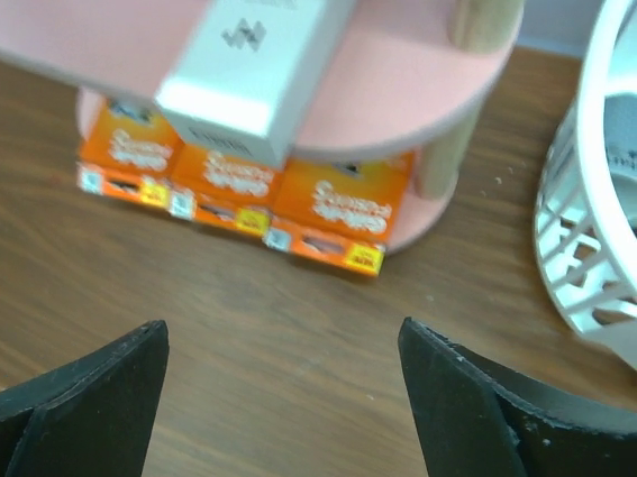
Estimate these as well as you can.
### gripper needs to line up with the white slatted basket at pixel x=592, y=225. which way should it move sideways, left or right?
Right.

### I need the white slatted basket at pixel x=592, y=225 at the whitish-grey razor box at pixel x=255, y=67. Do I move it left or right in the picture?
Left.

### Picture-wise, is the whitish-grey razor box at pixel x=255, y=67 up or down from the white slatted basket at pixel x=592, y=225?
Up.

